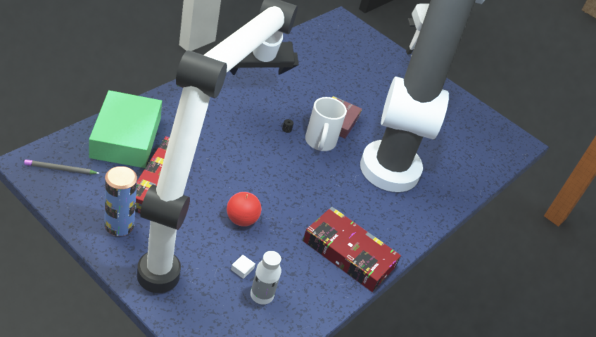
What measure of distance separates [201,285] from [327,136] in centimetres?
45.5

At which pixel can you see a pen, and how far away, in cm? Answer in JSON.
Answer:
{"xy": [59, 167], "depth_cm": 141.0}

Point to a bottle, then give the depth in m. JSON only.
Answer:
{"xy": [266, 278], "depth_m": 1.238}

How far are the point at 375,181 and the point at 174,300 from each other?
51.1 centimetres

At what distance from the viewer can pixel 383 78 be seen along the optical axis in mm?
1835

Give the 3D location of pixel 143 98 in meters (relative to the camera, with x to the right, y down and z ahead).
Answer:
(-0.322, -0.145, 1.529)

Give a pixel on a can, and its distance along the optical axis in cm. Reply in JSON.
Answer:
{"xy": [119, 200], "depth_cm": 126.2}

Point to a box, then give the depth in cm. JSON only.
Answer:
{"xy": [125, 129], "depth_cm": 145.5}

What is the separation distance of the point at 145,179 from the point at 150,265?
21.1 cm

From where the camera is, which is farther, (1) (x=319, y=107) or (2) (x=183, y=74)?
(1) (x=319, y=107)

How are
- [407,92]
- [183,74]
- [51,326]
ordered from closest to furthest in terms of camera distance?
[183,74], [407,92], [51,326]

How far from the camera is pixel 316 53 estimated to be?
1.856m

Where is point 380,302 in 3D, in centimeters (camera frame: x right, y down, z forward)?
(27.2, 44.1, 242.3)

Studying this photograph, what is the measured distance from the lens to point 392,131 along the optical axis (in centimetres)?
148.8

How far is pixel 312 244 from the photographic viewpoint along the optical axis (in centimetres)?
139.6

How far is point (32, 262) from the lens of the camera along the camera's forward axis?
7.456 feet

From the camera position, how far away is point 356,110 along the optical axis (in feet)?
5.508

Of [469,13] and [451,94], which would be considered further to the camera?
[451,94]

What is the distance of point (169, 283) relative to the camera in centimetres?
125.0

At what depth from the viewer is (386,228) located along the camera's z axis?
1476 mm

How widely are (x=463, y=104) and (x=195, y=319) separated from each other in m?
0.921
